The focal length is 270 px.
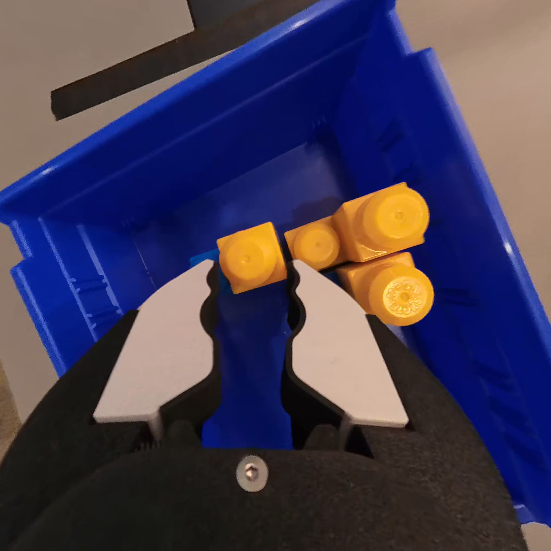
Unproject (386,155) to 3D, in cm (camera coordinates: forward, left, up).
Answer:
(16.2, -6.2, 6.8)

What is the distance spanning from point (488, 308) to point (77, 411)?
0.166 m

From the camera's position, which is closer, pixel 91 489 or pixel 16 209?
pixel 91 489

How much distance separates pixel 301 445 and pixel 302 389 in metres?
0.190

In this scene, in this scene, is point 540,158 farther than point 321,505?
Yes

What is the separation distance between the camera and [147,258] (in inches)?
8.92

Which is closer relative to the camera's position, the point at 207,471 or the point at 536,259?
the point at 207,471

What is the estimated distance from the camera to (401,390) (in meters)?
0.071

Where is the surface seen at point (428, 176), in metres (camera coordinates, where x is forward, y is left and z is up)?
(0.138, -0.072, 0.047)

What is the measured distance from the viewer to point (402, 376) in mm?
75

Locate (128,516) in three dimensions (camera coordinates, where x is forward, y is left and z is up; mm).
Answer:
(41, 24, -38)

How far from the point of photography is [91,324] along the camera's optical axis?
0.505 feet

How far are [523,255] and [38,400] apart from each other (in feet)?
1.409

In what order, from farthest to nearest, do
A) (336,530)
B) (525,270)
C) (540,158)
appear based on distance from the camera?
1. (540,158)
2. (525,270)
3. (336,530)

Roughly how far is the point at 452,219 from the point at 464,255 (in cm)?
1.8

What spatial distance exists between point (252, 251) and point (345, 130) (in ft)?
0.399

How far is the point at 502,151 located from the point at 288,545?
0.261m

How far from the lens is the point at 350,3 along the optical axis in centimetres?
11.3

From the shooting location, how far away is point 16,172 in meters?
0.229

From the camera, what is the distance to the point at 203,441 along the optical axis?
21.2 centimetres

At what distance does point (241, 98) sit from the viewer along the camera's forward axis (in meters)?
0.137

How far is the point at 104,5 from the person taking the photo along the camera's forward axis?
21.5 centimetres

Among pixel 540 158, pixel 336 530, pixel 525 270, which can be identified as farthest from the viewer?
pixel 540 158
